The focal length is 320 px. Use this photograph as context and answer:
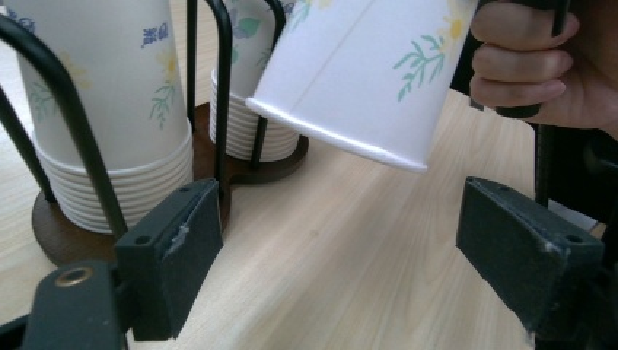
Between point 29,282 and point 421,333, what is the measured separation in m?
0.21

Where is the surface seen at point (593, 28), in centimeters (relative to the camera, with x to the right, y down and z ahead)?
(14.8, -7.5, 16.2)

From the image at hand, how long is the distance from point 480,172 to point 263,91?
1.007ft

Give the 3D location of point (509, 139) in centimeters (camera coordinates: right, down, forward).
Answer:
(26.9, -4.7, 41.8)

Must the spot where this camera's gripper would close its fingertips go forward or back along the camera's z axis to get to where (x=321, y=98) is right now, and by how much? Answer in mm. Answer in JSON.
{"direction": "back", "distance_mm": 22}

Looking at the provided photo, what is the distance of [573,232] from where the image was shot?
6.5 centimetres

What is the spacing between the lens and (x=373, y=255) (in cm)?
21.5

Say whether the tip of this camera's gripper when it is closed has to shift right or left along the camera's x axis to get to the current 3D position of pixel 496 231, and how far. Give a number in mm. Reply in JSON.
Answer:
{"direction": "right", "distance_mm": 37}

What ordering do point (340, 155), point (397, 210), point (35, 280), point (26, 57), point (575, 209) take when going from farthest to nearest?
point (575, 209) → point (340, 155) → point (397, 210) → point (35, 280) → point (26, 57)

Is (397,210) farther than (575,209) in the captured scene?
No

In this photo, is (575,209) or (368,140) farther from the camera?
(575,209)

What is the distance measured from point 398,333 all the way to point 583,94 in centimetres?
17.5

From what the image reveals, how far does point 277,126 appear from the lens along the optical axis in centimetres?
22.2

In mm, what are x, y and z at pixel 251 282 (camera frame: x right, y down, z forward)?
(-32, 62, 181)

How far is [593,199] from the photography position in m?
1.38

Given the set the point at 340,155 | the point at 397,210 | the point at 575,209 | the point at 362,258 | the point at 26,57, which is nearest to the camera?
the point at 26,57

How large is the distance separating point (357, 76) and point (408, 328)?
15.6cm

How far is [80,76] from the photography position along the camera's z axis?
0.12 m

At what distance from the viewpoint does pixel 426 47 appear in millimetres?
89

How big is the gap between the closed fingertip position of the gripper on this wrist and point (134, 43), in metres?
0.10

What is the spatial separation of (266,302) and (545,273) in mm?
140

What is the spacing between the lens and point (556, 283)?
62 mm

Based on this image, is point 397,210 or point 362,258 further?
point 397,210

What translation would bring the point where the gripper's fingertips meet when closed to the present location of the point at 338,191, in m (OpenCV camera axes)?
(0.014, 0.007, 0.143)

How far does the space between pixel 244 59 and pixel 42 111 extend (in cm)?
10.5

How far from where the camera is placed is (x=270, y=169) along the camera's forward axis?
239mm

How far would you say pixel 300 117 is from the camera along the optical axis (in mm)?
92
